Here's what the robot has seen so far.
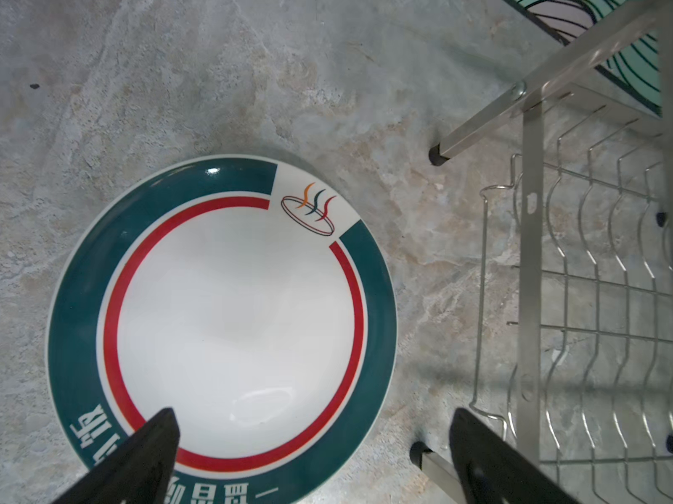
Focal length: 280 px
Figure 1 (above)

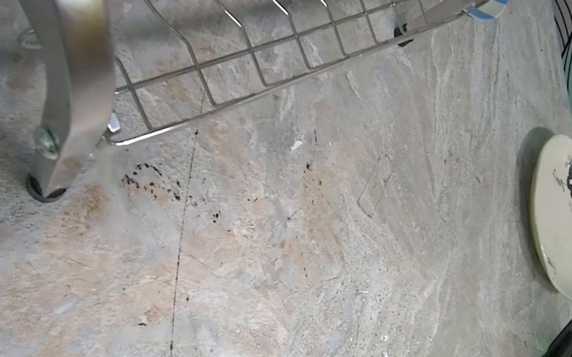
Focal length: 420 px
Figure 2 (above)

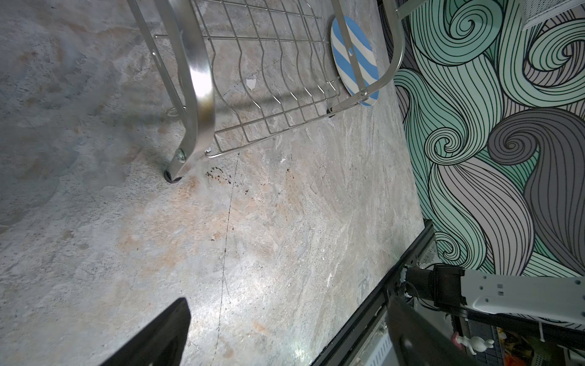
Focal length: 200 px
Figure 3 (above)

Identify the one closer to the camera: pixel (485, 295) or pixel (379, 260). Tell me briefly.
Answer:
Pixel (485, 295), by the look of it.
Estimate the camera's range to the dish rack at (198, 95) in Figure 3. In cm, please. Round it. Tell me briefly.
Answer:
It's roughly 10 centimetres from the lens.
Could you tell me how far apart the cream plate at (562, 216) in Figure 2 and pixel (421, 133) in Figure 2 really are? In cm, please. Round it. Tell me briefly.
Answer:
Looks like 30 centimetres.
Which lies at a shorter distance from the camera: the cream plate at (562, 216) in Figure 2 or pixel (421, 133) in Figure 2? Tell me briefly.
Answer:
Pixel (421, 133) in Figure 2 is closer.
